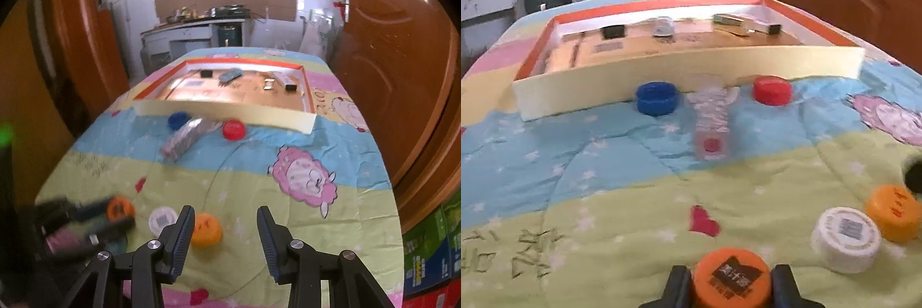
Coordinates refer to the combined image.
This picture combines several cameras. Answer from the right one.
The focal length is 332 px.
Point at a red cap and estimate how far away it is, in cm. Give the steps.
Location: (772, 90)
Edge pixels: (752, 91), (792, 91)
Apparent span = 792 - 752 = 40 px
Real span: about 3.0 cm
Distance = focal length * real span / apparent span = 332 * 3.0 / 40 = 24.9 cm
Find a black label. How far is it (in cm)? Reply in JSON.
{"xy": [732, 287], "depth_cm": 11.4}
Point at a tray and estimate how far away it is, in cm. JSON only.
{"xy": [682, 71], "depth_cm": 23.3}
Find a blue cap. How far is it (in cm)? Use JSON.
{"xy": [656, 98], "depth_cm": 22.0}
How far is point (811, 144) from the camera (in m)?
0.203
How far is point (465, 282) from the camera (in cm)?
11.1
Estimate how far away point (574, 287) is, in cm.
12.1
